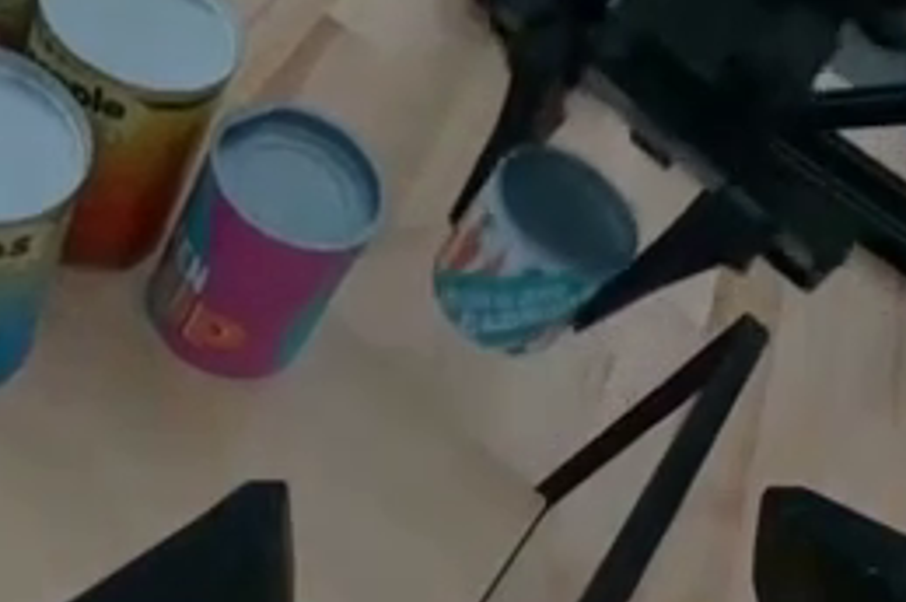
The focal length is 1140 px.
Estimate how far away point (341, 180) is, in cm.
39.4
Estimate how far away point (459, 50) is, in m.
0.69
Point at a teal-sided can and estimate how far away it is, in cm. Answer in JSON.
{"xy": [540, 246], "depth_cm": 42.9}
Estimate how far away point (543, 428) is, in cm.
55.1
